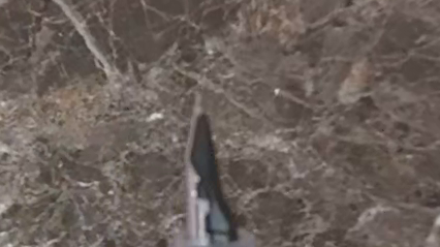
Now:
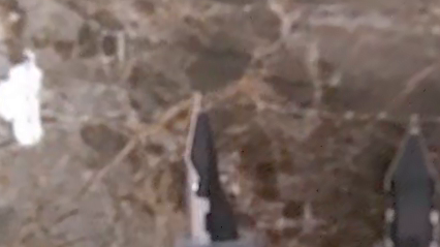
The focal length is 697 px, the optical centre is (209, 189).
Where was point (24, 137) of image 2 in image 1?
out of view
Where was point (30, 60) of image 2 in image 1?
out of view
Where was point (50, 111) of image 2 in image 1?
out of view
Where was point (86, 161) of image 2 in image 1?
out of view
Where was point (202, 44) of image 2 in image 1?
out of view
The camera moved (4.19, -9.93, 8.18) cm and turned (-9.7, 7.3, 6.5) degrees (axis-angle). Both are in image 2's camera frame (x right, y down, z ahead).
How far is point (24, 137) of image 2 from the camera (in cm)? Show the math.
Same point in image 1: out of view, so can't triangulate
Depth ≈ 10.3 cm
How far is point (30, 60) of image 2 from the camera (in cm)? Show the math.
Same point in image 1: out of view, so can't triangulate
Depth ≈ 10.2 cm
